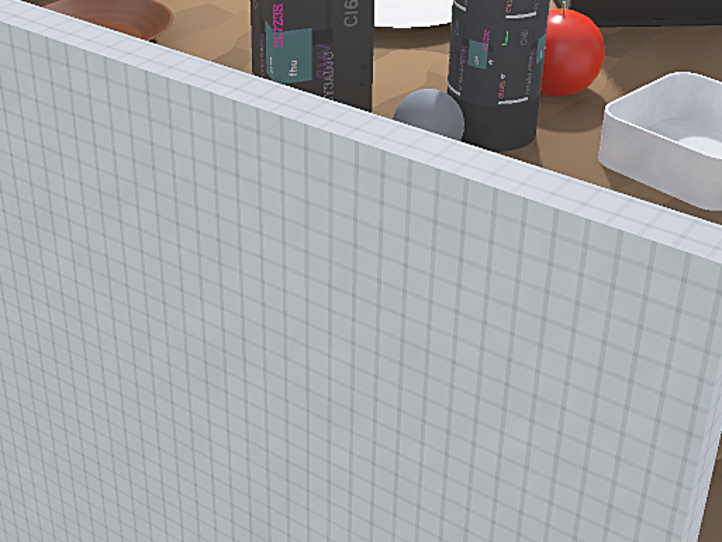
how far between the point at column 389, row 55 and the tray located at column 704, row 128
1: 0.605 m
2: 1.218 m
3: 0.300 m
3: 0.300 m

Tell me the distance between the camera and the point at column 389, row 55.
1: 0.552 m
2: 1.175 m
2: 1.175 m

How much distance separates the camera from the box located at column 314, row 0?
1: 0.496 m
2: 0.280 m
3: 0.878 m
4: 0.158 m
3: 0.878 m

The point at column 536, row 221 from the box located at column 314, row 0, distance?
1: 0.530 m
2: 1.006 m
1: 0.530 m

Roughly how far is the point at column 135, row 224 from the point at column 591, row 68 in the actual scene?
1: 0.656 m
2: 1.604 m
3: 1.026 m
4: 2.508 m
1: 0.656 m

